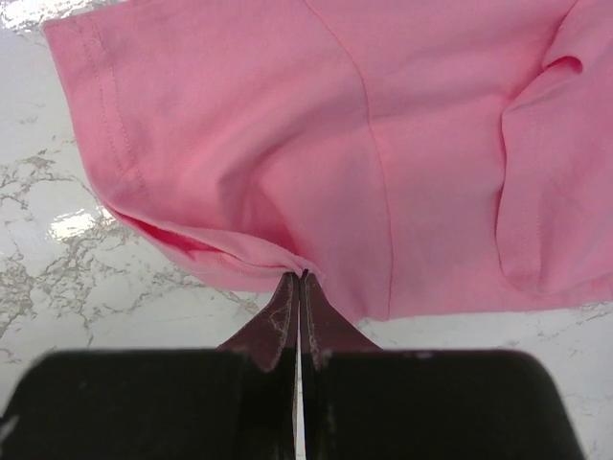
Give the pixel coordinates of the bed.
not in frame
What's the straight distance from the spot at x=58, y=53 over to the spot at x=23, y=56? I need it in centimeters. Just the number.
1.6
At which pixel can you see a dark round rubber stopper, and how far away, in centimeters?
not in frame
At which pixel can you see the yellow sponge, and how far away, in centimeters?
not in view
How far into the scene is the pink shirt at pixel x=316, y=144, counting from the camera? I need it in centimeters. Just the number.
17.9
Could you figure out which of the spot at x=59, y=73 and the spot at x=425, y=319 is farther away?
spot at x=425, y=319
